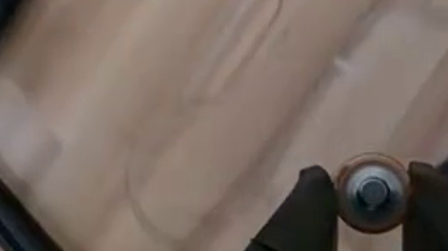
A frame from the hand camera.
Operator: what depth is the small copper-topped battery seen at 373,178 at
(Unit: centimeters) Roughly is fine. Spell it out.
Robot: nine centimetres
